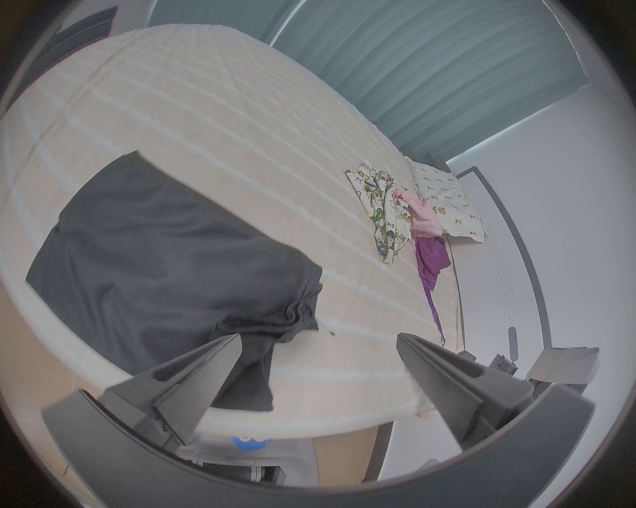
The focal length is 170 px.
[request] What depth would a depth sensor at the camera report for point (221, 278)?
[reply] Roughly 15.4 cm.
[request] distance camera point (279, 102)
[reply] Roughly 37.5 cm.
[request] Estimate the camera's range to point (381, 320).
[reply] Roughly 32.1 cm.
